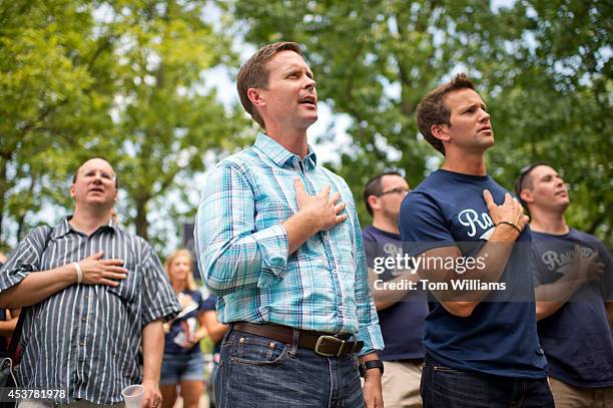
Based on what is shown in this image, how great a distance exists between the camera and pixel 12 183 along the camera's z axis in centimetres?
846

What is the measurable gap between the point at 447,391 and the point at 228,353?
1.03 m

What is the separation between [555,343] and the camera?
3840 mm

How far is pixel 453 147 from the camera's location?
3.35m

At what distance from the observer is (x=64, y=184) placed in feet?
41.1

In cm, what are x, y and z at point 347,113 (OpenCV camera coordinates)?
(86, -190, 1396)

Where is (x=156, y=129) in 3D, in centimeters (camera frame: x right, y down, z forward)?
(-390, -193, 1723)

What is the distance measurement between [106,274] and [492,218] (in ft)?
6.99

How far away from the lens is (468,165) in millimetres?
3291

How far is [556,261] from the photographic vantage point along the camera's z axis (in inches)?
161

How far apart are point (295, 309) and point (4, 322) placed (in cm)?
279

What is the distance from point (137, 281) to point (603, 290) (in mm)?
2817

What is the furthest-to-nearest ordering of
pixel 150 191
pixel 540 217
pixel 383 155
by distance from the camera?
1. pixel 150 191
2. pixel 383 155
3. pixel 540 217

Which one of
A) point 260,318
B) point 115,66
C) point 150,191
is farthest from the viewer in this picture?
point 150,191

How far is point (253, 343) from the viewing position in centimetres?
243

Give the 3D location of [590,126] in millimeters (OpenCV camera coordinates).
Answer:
(2784, -756, 6492)

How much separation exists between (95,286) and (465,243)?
208 cm

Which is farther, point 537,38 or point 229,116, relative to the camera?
point 229,116

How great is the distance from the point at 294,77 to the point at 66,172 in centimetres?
998

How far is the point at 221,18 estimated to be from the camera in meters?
17.1

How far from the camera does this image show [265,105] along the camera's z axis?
9.43 feet

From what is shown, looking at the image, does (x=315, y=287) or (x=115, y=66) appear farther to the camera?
(x=115, y=66)

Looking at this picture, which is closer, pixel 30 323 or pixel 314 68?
pixel 30 323
